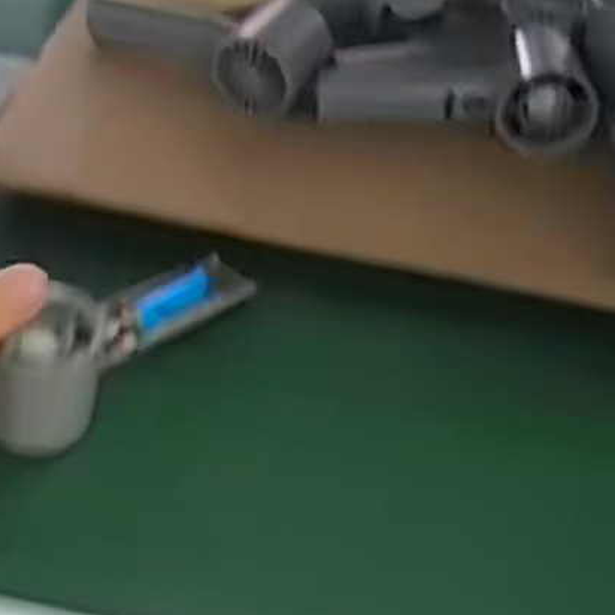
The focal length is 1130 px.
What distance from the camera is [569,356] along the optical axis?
2.436 ft

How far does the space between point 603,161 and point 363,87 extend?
146 millimetres

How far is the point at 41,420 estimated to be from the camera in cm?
49.9

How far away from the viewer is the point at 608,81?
692mm

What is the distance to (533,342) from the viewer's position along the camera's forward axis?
0.760 m

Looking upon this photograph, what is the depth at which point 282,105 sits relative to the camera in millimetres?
667

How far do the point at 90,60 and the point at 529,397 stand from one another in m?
0.365

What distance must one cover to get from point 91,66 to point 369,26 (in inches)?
7.44

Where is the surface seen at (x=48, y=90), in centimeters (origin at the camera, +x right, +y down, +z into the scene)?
(-16.4, -13.8, 69.6)

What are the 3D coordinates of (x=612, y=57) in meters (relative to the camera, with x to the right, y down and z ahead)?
(0.182, -0.150, 0.689)

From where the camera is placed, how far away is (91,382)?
51.0cm

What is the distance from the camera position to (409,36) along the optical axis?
2.478ft

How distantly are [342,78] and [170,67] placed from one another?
0.136 meters

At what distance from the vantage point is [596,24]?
695 mm

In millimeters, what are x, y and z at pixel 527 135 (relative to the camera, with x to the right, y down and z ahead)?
(131, -104, 685)

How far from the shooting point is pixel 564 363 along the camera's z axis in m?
0.745

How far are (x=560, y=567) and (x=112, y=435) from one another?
0.304 meters

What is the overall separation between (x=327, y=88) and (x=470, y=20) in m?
0.120
